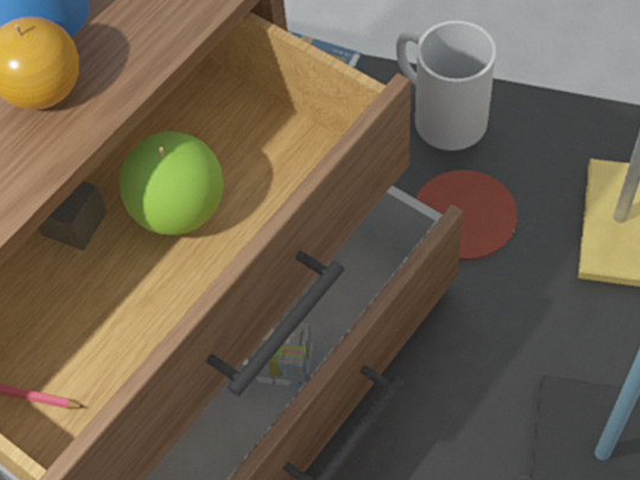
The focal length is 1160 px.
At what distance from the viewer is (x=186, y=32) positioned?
87.5cm

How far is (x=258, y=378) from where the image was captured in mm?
1007

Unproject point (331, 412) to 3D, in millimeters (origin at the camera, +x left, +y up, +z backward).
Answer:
(-10, -142, -947)

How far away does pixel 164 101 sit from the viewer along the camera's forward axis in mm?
1009

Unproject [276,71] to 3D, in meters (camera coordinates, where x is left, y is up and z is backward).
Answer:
(0.036, 0.141, -0.963)

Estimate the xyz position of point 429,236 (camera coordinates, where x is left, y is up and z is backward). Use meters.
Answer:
(-0.089, 0.003, -0.950)

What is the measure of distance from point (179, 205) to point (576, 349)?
0.389 metres

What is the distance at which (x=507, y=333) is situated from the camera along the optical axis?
41.22 inches

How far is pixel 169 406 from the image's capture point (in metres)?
0.804

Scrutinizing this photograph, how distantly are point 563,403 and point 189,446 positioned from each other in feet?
1.058

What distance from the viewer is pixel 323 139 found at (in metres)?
0.979

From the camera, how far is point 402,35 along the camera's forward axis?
111.9 centimetres

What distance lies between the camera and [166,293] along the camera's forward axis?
35.90 inches

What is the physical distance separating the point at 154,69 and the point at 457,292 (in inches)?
14.65

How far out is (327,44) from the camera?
1178 mm
